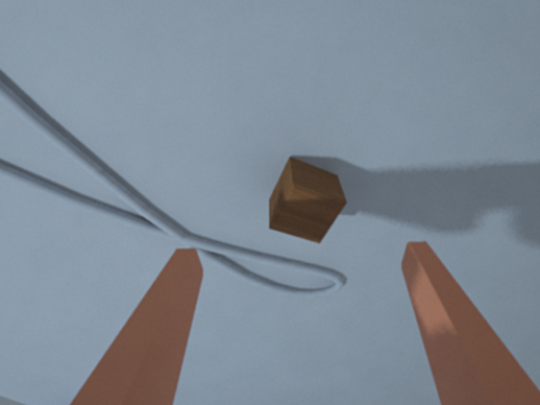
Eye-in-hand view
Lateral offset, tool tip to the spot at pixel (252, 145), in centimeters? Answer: left: 2.6 centimeters
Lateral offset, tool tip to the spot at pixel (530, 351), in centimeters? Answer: right: 27.8 centimeters
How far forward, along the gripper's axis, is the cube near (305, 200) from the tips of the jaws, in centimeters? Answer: around 3.7 centimeters
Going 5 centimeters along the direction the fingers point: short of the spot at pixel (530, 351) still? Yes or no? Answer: yes
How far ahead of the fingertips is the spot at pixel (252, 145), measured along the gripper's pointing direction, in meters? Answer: around 0.067 meters
